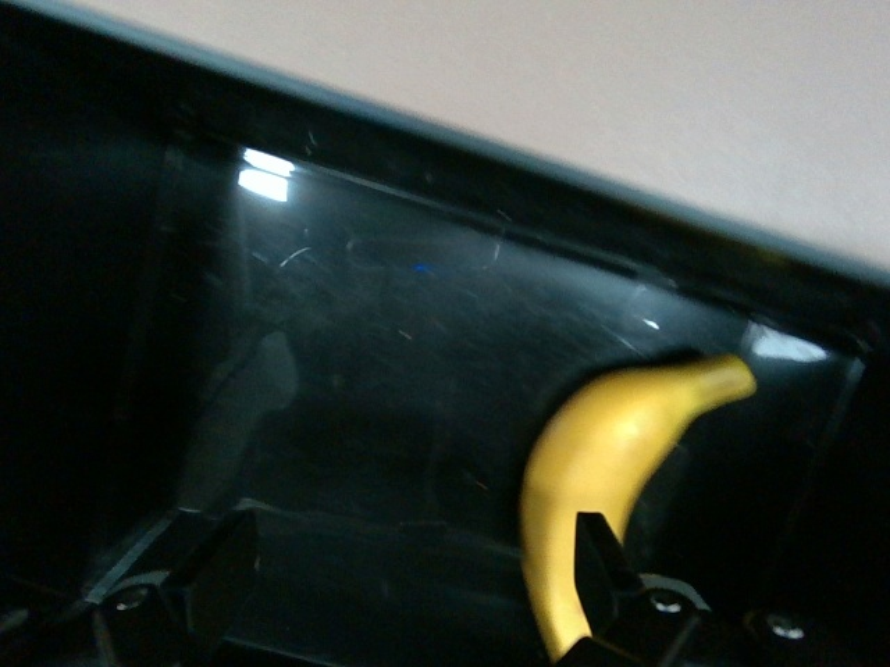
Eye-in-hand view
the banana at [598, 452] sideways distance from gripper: Right 7 centimeters
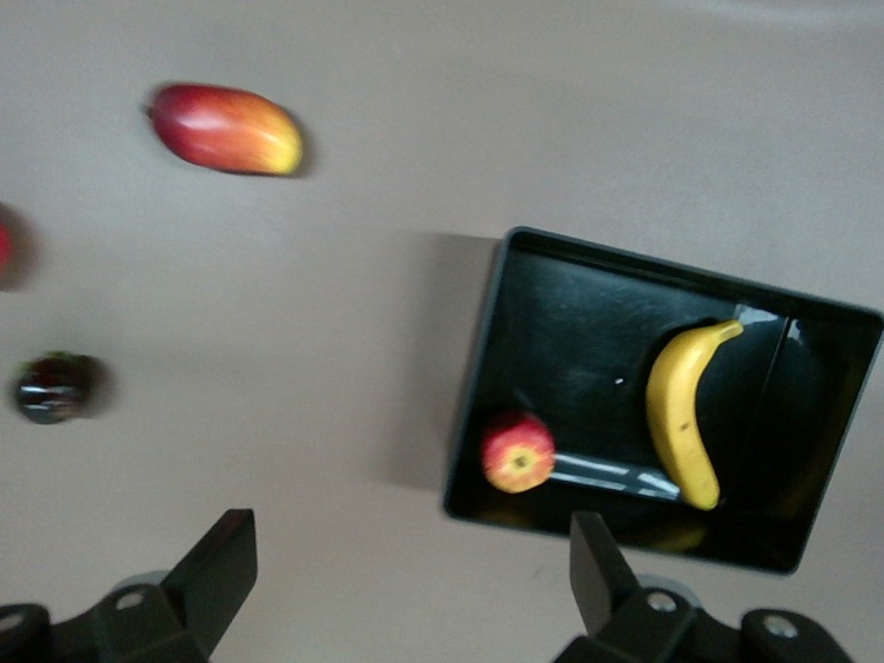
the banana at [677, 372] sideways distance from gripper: Right 22 centimeters
